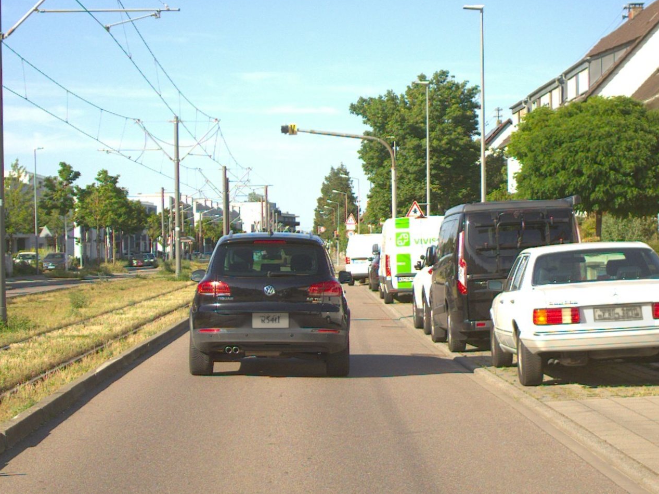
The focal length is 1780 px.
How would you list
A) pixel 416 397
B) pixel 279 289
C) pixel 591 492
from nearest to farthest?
1. pixel 591 492
2. pixel 416 397
3. pixel 279 289

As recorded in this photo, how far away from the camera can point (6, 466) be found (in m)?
12.0

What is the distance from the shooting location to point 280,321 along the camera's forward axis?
63.8 feet

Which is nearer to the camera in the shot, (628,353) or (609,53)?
(628,353)

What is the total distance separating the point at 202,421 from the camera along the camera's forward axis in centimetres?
1513

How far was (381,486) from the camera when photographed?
11.1m

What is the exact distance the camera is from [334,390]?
60.5ft

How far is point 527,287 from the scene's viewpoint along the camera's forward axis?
65.2 feet

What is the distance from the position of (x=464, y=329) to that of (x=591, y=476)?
44.1 ft

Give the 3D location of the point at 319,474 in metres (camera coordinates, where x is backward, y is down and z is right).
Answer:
(-11.58, 1.47, -0.07)

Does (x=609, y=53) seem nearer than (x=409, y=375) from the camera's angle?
No

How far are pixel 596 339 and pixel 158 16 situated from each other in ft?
55.9

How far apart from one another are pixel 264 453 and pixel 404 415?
3.03 meters

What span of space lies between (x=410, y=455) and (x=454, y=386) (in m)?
6.50

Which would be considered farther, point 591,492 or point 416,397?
point 416,397

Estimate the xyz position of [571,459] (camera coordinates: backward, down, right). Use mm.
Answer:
(-12479, 1477, 1690)

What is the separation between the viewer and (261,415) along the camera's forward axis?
1561 centimetres

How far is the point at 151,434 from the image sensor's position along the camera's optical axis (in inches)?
554

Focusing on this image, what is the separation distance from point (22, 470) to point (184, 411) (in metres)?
4.29

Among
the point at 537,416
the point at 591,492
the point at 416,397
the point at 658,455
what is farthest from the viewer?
the point at 416,397

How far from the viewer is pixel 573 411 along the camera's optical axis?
1565 cm

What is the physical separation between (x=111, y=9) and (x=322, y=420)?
1891cm

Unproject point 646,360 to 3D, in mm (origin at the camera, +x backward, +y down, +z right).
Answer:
(-18503, 1162, 3283)
